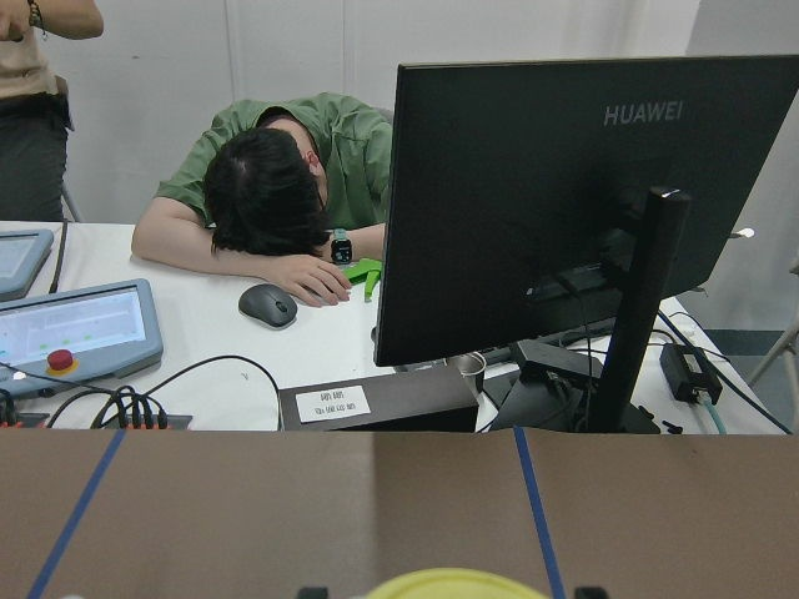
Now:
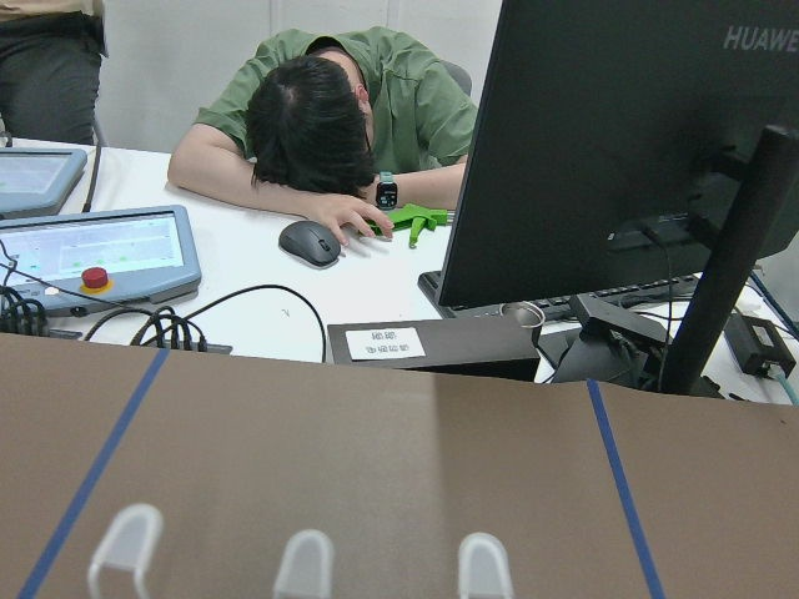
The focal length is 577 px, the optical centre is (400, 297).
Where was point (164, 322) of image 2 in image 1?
[125, 400]
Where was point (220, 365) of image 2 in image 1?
[172, 442]
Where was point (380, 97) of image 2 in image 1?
[331, 158]
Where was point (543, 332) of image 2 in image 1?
[487, 376]
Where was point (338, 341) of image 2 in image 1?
[289, 405]
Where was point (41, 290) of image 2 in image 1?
[10, 375]
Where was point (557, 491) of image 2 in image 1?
[481, 537]
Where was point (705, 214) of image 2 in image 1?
[618, 261]
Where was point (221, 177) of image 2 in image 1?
[182, 247]
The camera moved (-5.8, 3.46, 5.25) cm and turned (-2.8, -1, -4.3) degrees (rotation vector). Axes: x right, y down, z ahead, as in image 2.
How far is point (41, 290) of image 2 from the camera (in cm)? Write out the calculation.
Same point in image 1: (10, 375)
Lens distortion: small
Without the rotation = (10, 375) rotated by (2.8, 1, 4.3) degrees = (22, 317)
Shift in y = 317 - 290 = 27 px
Pixels from centre = 317 - 297 = 20 px
Depth = (focal length · move down - pixels from centre · move ahead) / shift = (577 · 3.46 - 20 · 5.25) / 27 = (1996.42 - 105) / 27 = 1891.42 / 27 = 70.1 cm
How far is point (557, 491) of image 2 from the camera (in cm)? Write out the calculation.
Same point in image 1: (481, 537)
Lens distortion: small
Without the rotation = (481, 537) rotated by (2.8, 1, 4.3) degrees = (473, 511)
Shift in x = 473 - 557 = -84 px
Pixels from centre = 473 - 400 = 73 px
Depth = (focal length · move right - pixels from centre · move ahead) / shift = (577 · (-5.8) - 73 · 5.25) / (-84) = (-3346.6 - 383.25) / (-84) = -3729.85 / (-84) = 44.4 cm
